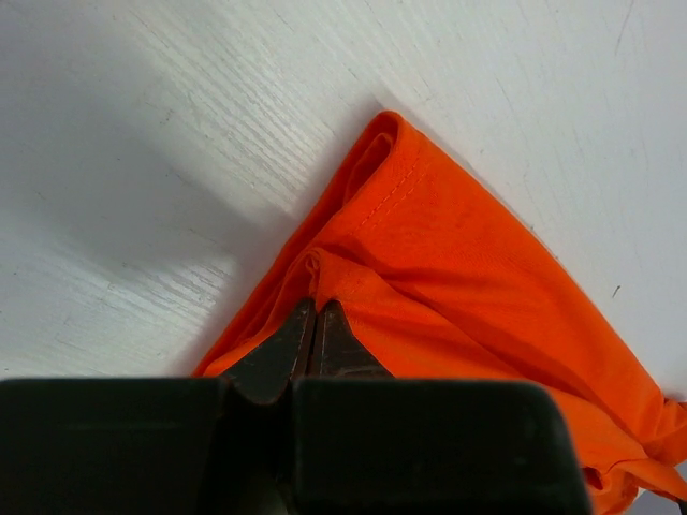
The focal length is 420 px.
The camera depth at the cloth at pixel (x=462, y=279) is 7.7 inches.
distance from the cloth at pixel (x=462, y=279) to the spot at (x=367, y=155) is roughly 3.2 inches
In this photo, of the spot at (x=551, y=237) and the spot at (x=145, y=335), the more distant one is the spot at (x=551, y=237).
Measured from the camera, the spot at (x=178, y=235) is 5.5 inches away.
Between the spot at (x=341, y=155) and the spot at (x=485, y=335), the one more in the foreground is the spot at (x=341, y=155).
Measured from the camera, the closer of the spot at (x=49, y=226) and the spot at (x=367, y=155) is the spot at (x=49, y=226).
The straight-line distance between the spot at (x=341, y=155) and the spot at (x=178, y=235) is 2.5 inches.
